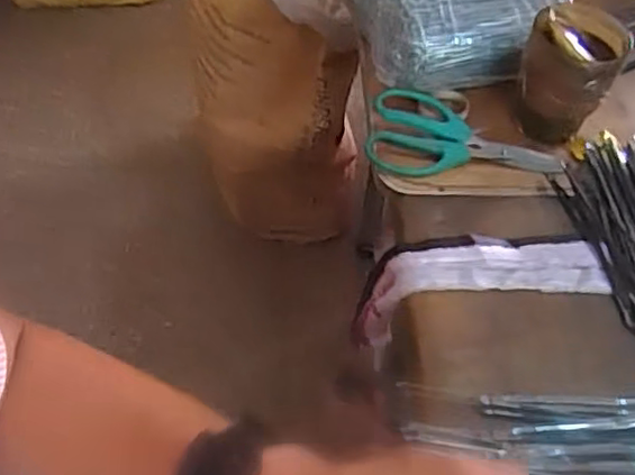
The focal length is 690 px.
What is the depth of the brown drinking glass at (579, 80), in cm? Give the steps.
Endpoints: (594, 7), (535, 140)
True size ~ 13.6 cm
Size in pixels = sqrt((594 - 535)**2 + (140 - 7)**2) = 145 px
Depth = focal length * true size / size in pixels = 690 * 13.6 / 145 = 64.7 cm
